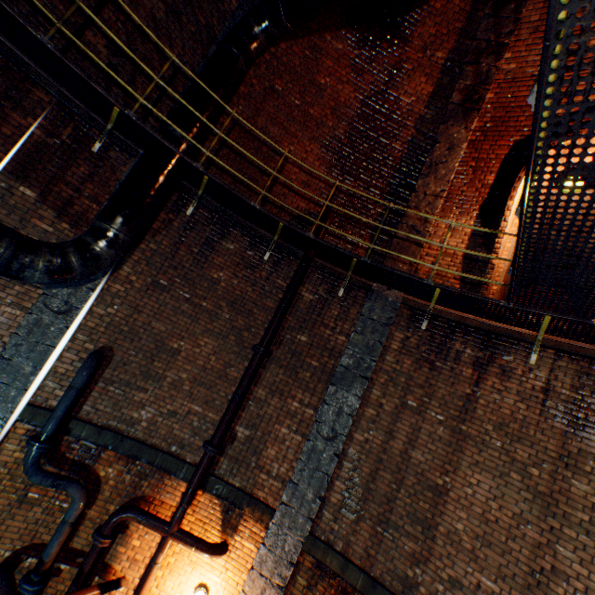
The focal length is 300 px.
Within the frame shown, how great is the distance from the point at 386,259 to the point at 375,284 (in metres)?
0.64

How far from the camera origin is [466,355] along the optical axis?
5742 millimetres

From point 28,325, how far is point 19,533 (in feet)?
11.6

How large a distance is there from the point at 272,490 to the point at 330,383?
2298mm

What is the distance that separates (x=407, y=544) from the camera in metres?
4.97

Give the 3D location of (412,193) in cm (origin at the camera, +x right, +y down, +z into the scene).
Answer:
(258, -233, 669)

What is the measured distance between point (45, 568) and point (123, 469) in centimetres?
165

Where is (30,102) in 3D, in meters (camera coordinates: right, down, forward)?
(-4.28, -3.12, 4.77)

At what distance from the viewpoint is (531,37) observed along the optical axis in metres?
5.72

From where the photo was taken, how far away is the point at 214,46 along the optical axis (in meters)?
5.87

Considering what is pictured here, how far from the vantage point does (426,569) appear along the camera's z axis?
476 centimetres

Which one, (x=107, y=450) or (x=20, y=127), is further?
(x=107, y=450)

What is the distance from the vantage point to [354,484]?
18.1 feet

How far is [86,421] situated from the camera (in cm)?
542

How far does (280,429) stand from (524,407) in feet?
14.4

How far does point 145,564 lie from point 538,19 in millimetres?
12473

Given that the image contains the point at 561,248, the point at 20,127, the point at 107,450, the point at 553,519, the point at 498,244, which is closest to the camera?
the point at 561,248

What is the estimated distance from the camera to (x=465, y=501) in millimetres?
4887

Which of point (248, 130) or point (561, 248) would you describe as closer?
point (561, 248)

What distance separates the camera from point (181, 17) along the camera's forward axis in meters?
5.64

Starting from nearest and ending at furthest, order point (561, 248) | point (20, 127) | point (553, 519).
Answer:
point (561, 248)
point (553, 519)
point (20, 127)

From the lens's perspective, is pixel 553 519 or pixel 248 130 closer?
pixel 553 519

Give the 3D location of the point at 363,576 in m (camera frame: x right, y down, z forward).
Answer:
(1.10, 4.63, 4.93)
